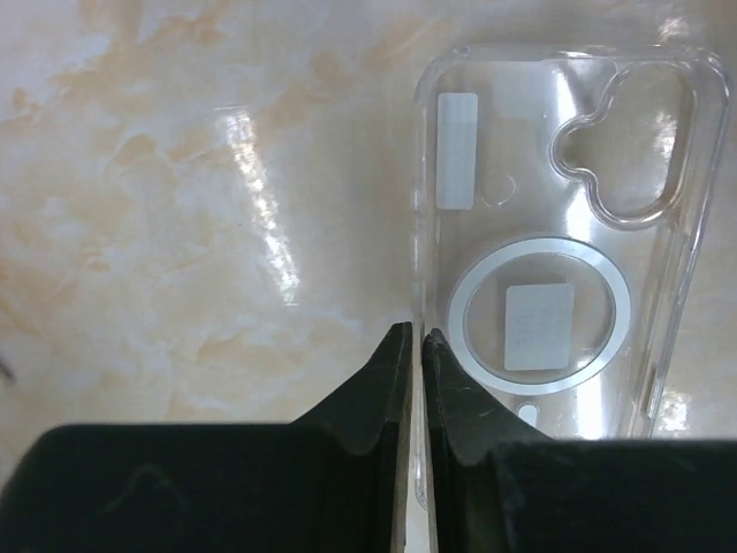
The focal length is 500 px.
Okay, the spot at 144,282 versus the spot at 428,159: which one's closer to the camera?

The spot at 428,159.

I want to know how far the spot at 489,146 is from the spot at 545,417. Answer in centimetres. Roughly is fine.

Roughly 9 cm.

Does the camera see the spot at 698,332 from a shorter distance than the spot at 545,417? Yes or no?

Yes.

